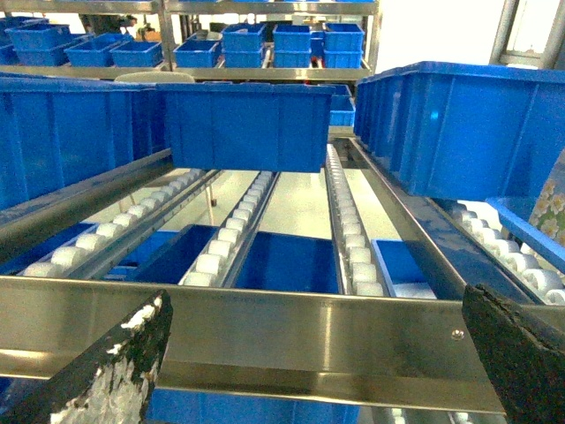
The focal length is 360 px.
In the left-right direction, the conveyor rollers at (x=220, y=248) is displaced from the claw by 3.4 inches left.
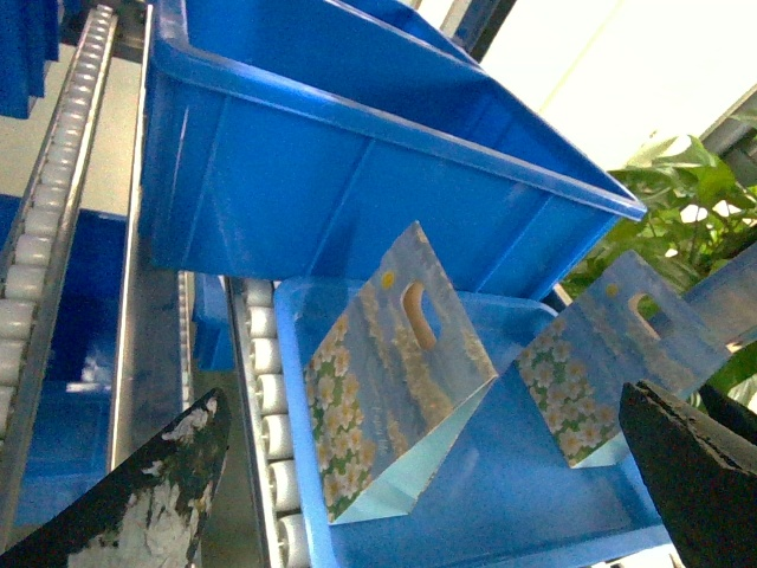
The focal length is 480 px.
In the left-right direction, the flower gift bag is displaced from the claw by 0.3 inches left.
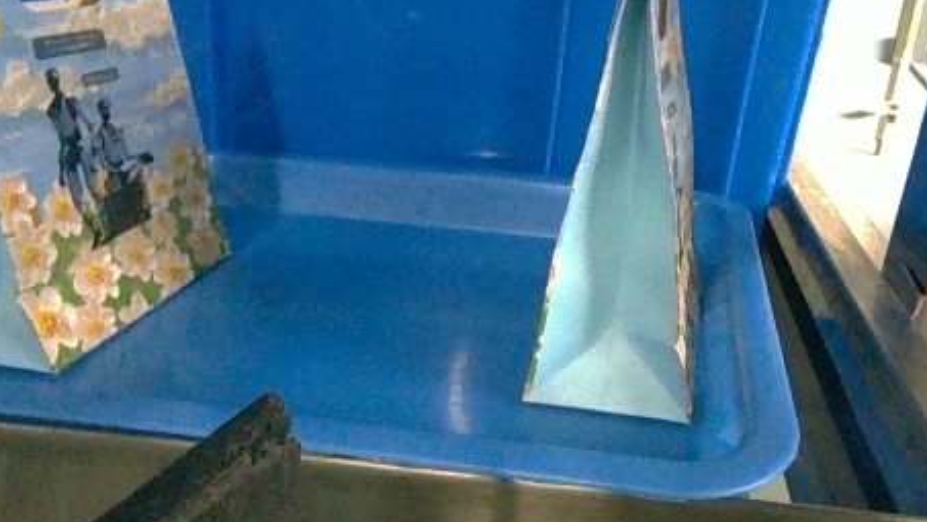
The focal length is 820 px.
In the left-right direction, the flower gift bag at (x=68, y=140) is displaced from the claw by 7.7 inches left.
